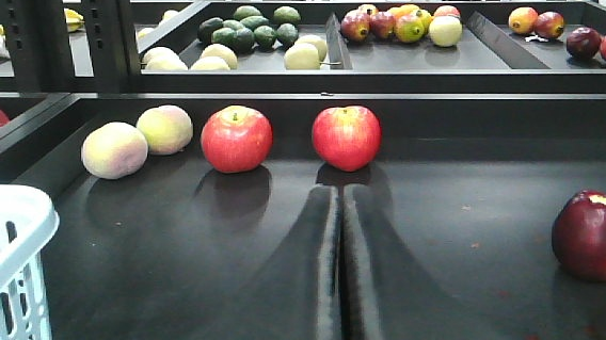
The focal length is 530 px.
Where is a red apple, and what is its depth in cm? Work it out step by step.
Location: (347, 133)
Edges: (313, 138), (380, 138)
Size in the image = 380 − 313 = 67 px
Physical size ≈ 9.5 cm
Distance = focal length × physical size ÷ size in the image = 530 × 9.5 ÷ 67 = 75.1 cm
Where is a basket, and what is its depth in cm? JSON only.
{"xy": [27, 211], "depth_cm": 39.6}
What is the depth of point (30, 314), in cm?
37.9
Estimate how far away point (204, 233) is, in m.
0.614
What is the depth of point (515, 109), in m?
0.839
